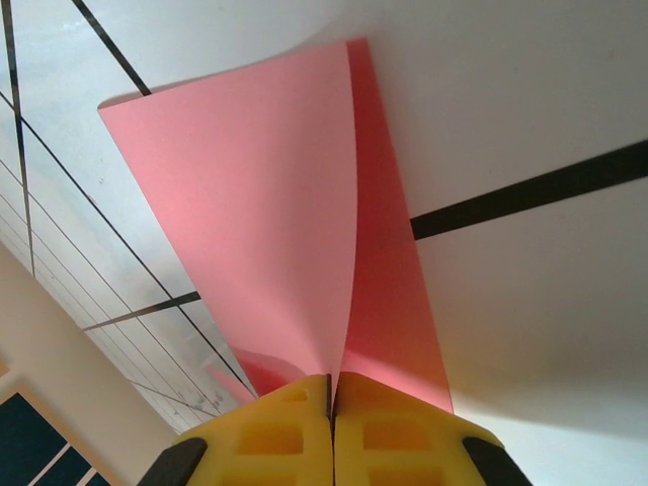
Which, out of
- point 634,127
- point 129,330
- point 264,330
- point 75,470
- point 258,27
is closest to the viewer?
point 634,127

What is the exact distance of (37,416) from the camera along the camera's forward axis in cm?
57.8

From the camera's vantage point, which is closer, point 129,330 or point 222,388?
point 222,388

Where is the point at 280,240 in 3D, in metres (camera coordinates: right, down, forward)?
(-0.010, -0.002, 0.094)

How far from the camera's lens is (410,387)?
97 mm

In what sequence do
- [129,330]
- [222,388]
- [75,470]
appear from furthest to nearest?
[75,470] > [129,330] > [222,388]

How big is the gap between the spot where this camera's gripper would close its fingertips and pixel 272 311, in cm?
3.6

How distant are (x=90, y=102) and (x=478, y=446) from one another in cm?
12.7

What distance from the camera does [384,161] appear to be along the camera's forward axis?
6.2cm

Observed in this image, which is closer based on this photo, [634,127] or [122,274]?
[634,127]

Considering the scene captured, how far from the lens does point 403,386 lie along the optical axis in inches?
3.89

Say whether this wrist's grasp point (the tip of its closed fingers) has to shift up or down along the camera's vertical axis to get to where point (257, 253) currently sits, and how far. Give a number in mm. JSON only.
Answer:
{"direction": "up", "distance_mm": 33}

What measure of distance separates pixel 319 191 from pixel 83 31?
7.1 centimetres

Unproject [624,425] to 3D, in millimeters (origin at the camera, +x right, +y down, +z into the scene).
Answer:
(48, 29, 64)

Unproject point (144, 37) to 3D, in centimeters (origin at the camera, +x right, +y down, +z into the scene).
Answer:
(-3.6, -4.2, 8.0)

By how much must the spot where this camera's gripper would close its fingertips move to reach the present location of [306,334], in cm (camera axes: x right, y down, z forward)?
(-0.7, -0.9, 2.2)

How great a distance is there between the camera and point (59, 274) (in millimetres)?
381

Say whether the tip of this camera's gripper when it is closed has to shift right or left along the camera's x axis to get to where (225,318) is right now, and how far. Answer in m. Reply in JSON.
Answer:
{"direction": "left", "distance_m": 0.039}

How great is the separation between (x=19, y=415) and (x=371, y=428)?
698mm

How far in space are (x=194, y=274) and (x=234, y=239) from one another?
43 mm

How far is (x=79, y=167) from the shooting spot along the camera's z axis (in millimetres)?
154

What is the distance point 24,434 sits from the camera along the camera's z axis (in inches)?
22.30

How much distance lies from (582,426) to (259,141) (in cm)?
7.8

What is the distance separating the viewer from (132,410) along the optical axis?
0.636m

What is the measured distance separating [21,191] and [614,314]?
31.3 centimetres

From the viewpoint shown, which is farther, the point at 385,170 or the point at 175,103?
the point at 175,103

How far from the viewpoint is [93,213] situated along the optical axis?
0.179 meters
